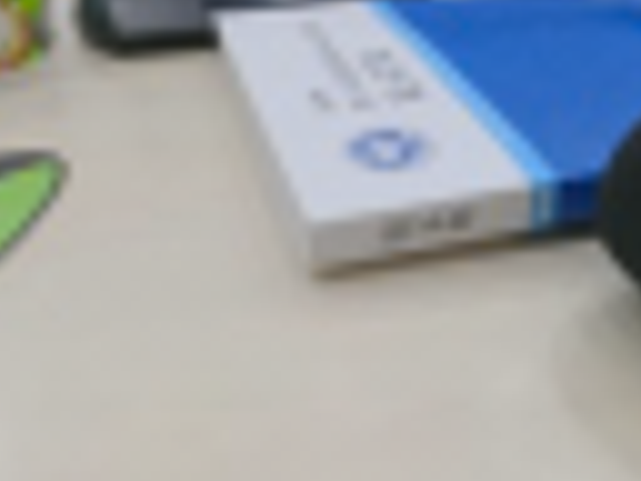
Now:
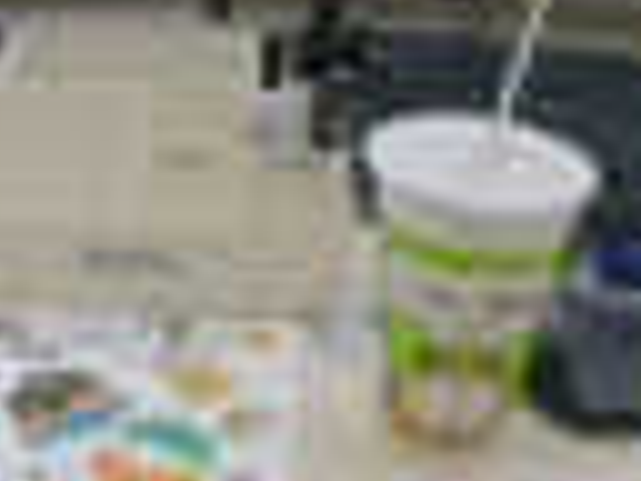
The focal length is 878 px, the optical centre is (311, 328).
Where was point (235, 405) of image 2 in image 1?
out of view
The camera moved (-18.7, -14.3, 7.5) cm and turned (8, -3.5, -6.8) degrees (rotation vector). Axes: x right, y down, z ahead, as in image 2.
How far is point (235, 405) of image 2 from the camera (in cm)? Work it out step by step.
In image 1: out of view, so can't triangulate
Depth by eye ~ 41.1 cm
